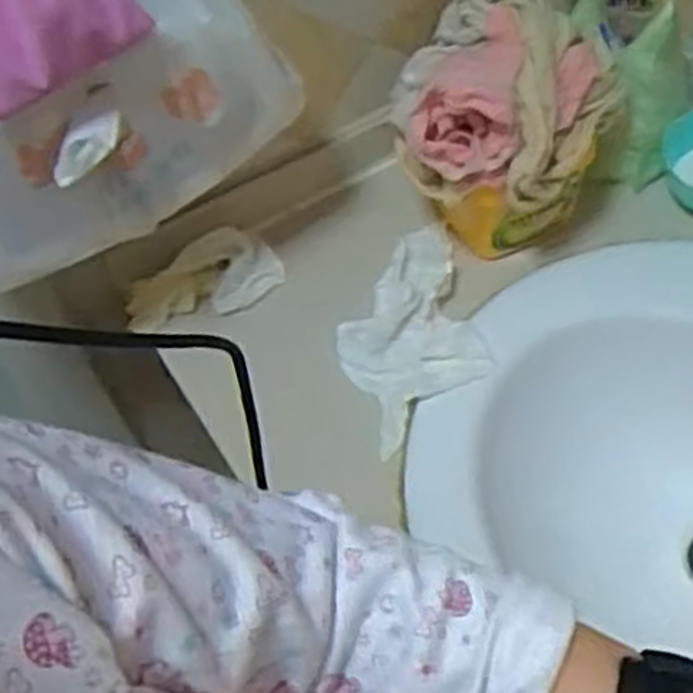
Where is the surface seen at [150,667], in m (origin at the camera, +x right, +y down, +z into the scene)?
(-0.062, 0.103, 0.326)

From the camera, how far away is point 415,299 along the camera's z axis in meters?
0.805

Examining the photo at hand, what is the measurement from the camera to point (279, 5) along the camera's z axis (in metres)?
0.761

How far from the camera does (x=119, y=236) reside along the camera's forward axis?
680 millimetres

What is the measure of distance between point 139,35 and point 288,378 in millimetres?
302

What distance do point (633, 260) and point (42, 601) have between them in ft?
2.082

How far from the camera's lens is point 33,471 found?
0.317 meters

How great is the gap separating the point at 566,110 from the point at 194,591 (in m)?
0.492

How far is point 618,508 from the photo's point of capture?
2.675ft

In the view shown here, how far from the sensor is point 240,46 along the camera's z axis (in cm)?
61.9

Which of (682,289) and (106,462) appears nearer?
(106,462)

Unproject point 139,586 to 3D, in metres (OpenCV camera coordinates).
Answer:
(-0.065, 0.076, 0.321)

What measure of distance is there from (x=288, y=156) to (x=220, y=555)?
55.6 cm

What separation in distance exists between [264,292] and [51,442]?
501 mm

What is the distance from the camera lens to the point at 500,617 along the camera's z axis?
15.82 inches

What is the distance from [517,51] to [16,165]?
347mm

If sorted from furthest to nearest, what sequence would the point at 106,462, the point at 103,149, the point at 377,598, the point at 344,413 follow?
the point at 344,413, the point at 103,149, the point at 377,598, the point at 106,462

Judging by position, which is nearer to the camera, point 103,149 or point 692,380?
point 103,149

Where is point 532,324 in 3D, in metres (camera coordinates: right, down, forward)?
(0.148, -0.018, 0.794)

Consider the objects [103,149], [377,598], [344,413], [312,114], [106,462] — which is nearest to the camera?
[106,462]

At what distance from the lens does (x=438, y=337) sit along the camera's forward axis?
798 millimetres

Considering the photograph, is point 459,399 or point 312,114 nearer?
point 459,399

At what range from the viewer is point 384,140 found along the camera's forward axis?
893mm
